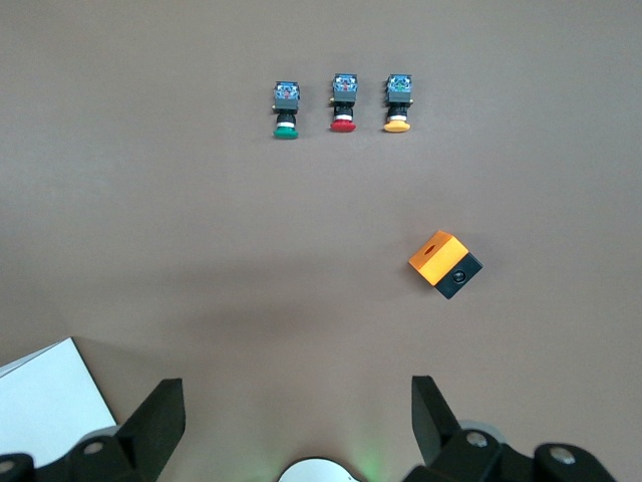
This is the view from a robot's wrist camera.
What distance separates the spot at pixel (429,117) from the camera? Tell me briefly.
=> From where the picture was taken, the spot at pixel (429,117) is about 23.8 inches away.
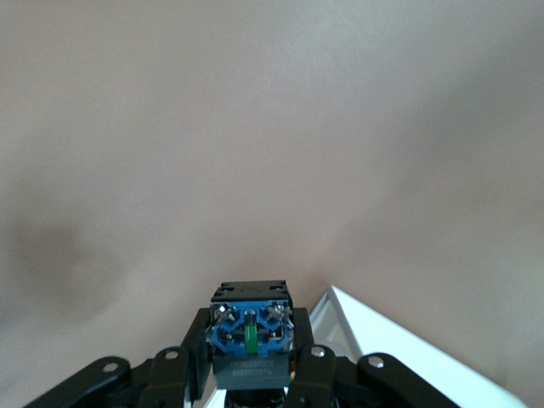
What distance separates the spot at pixel (499,197) from the camera? Tell me briefly.
=> From where the picture was taken, the spot at pixel (499,197) is about 18.2 inches away.
